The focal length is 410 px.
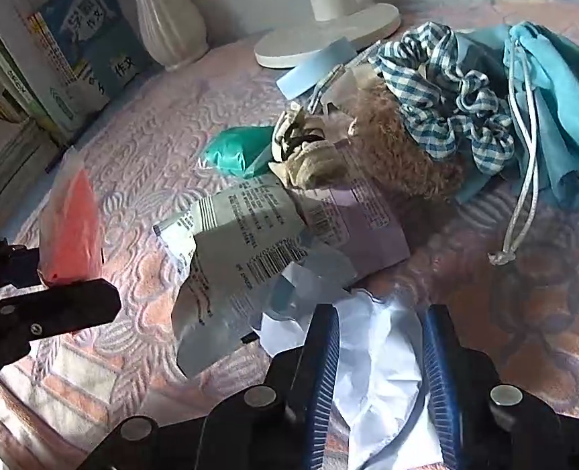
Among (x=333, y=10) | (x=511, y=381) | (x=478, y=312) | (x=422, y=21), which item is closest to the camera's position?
(x=511, y=381)

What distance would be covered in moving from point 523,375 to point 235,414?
0.371 ft

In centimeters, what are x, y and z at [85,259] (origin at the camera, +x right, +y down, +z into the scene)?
(-7.8, 1.0, 14.4)

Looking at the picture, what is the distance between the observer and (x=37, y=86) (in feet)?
1.696

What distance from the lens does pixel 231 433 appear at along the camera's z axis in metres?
0.072

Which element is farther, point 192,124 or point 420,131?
point 192,124

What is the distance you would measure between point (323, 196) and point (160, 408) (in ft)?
0.441

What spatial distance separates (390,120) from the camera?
0.173 m

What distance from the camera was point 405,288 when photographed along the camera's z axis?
0.178 m

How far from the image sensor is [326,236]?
184mm

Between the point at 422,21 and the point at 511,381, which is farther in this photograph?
the point at 422,21

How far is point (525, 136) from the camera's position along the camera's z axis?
14.6 centimetres

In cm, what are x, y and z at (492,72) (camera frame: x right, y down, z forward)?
(9.7, -8.0, 17.3)

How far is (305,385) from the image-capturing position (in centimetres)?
8.5

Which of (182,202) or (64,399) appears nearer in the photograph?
(64,399)

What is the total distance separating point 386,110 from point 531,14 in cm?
25.3

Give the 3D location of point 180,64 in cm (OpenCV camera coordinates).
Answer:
(-16.3, -23.5, 53.9)

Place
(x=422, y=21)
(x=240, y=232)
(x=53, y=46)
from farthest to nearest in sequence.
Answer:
1. (x=53, y=46)
2. (x=422, y=21)
3. (x=240, y=232)

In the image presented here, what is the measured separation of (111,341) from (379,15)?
14.68 inches

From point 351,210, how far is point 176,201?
0.154 metres

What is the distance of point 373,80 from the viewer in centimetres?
18.7

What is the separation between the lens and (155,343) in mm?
218

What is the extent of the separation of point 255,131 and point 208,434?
22.0cm
